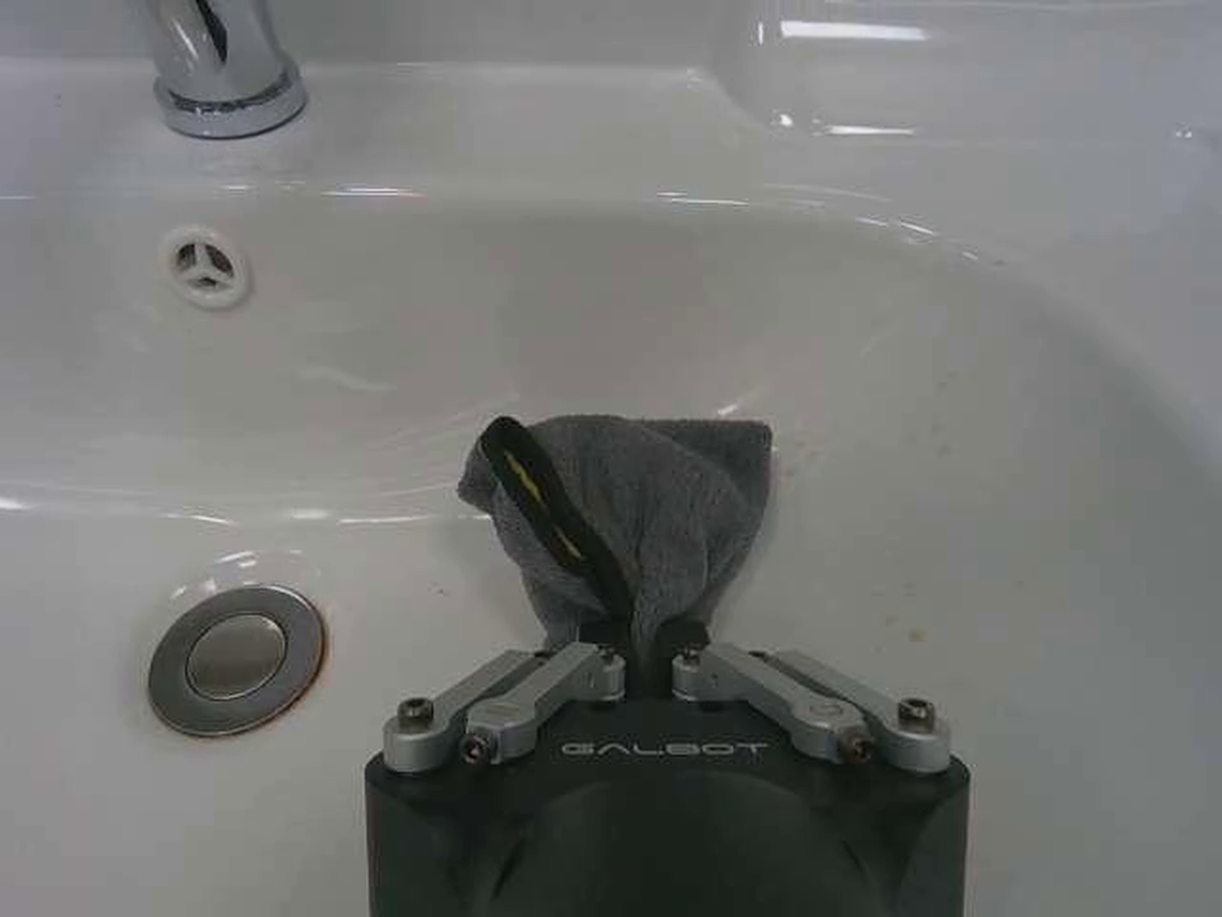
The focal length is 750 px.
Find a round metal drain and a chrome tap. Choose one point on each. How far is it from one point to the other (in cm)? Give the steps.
Round metal drain: pixel (239, 658), depth ≈ 26.5 cm
Chrome tap: pixel (226, 85), depth ≈ 25.4 cm
Gap across the image ≈ 20.1 cm
Depth gap = 26.5 - 25.4 = 1.1 cm
Total distance = √(gap across the image² + depth gap²) = √(20.1² + 1.1²) = 20.1 cm
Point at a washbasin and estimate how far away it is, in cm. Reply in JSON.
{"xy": [468, 243], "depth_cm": 24.8}
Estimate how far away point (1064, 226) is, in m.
0.229
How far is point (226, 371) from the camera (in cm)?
27.0
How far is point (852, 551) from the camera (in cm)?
22.8
